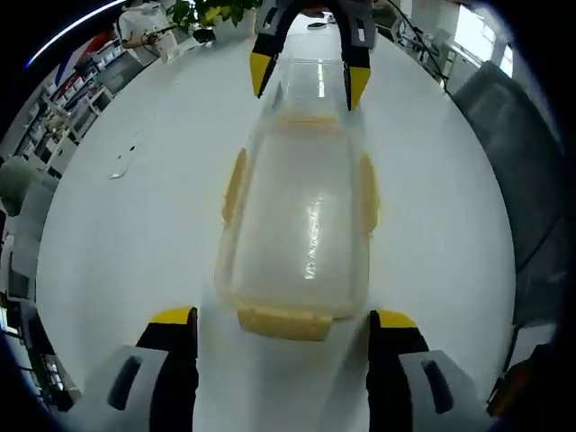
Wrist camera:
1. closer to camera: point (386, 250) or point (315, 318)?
Point (315, 318).
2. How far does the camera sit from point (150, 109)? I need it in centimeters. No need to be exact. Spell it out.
Twenty-eight centimetres.
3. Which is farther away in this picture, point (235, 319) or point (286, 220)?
Point (286, 220).
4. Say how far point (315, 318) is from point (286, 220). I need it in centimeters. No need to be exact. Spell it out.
Eight centimetres.
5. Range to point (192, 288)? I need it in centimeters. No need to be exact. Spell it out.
Fourteen centimetres.
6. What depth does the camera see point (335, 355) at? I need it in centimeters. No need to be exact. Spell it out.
Eleven centimetres.
